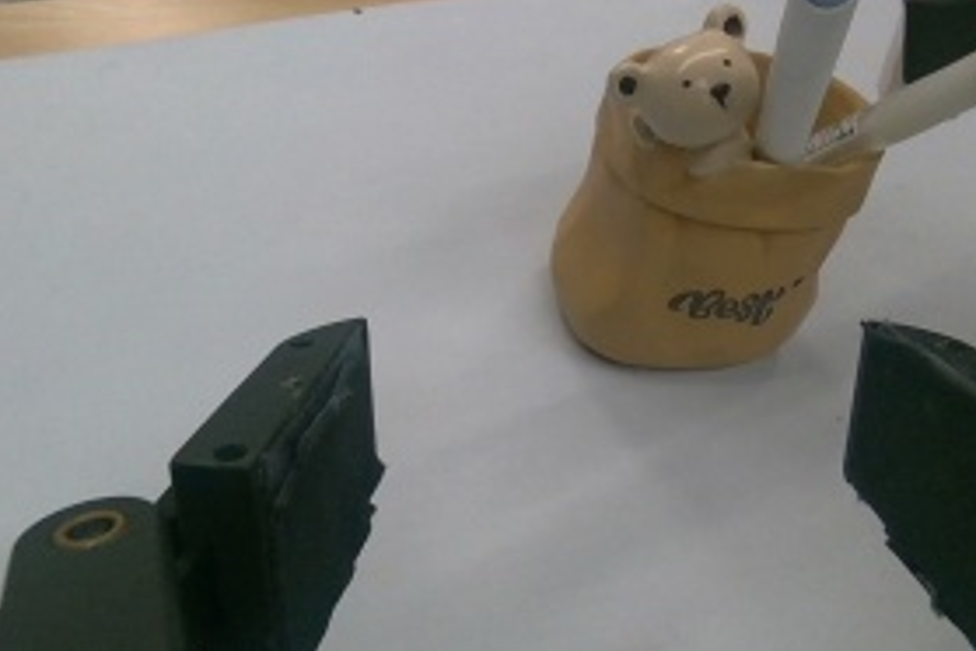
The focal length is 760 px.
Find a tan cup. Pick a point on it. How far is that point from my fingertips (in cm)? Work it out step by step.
Where the fingertips would meet: pixel (602, 373), depth ≈ 11.2 cm
Tan cup: pixel (687, 257), depth ≈ 20.6 cm
Ahead = object depth - fingertip depth = 20.6 - 11.2 = 9.4 cm
Right of the fingertips ≈ 3.1 cm
Down from the fingertips ≈ -3.0 cm
Straight-line distance = √(ahead² + right² + down²) = √(9.4² + 3.1² + (-3.0)²) = 10.3 cm
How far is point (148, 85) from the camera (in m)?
0.317
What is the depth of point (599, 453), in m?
0.218
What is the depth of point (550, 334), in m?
0.247
